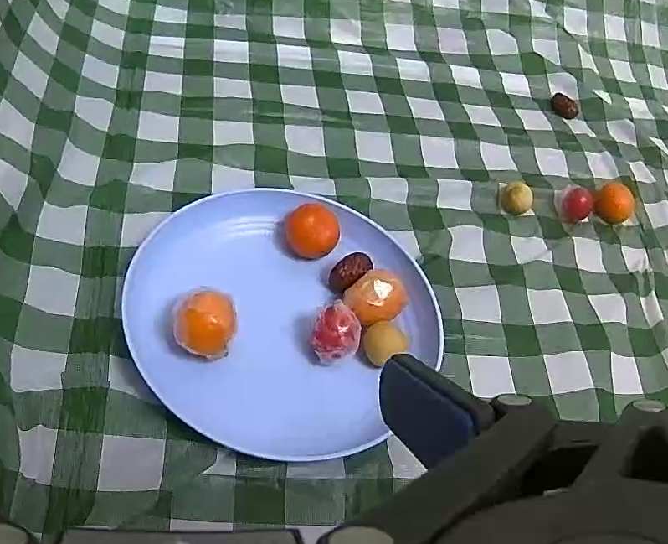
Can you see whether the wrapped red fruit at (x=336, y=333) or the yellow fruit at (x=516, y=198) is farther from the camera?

The yellow fruit

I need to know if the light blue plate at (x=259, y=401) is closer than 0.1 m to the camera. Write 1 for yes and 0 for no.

0

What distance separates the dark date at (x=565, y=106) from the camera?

0.613 m

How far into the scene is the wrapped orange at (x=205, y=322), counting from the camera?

0.340 m

